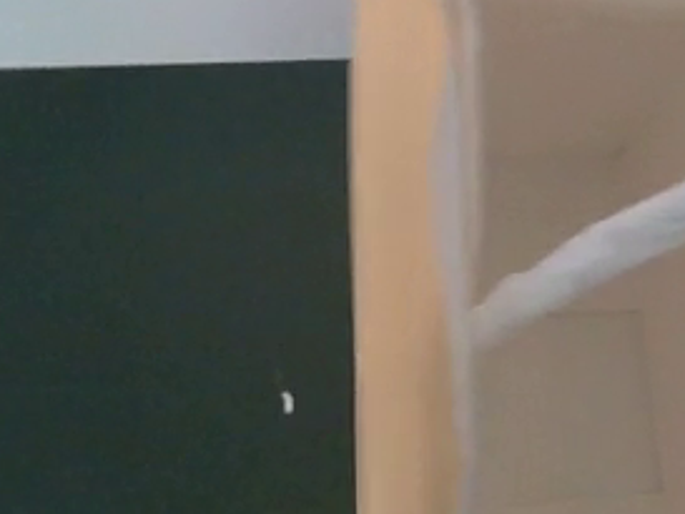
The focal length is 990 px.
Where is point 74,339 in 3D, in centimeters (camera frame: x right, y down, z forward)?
(-9.8, 3.0, 37.7)

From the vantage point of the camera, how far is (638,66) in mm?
331

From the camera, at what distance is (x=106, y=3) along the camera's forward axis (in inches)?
14.51

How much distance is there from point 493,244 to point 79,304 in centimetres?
15.9

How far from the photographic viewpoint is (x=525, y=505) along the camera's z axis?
1.159 feet

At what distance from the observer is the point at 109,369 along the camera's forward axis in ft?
1.23

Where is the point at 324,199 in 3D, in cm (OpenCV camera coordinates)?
(-0.6, -2.3, 39.5)

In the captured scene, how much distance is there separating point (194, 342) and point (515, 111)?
14.7 cm

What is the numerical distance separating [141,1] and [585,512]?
0.25 metres

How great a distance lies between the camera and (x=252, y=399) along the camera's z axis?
369mm

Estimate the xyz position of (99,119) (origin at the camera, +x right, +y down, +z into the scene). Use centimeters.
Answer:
(-9.6, -5.6, 40.6)

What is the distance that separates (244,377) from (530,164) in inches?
5.51

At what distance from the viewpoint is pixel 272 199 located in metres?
0.40

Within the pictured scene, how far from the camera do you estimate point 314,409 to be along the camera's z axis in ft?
1.21

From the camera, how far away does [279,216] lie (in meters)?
0.39

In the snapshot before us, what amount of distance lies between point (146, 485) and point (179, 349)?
5.0 cm

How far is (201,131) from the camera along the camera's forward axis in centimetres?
40.4

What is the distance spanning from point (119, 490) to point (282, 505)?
5.8 centimetres
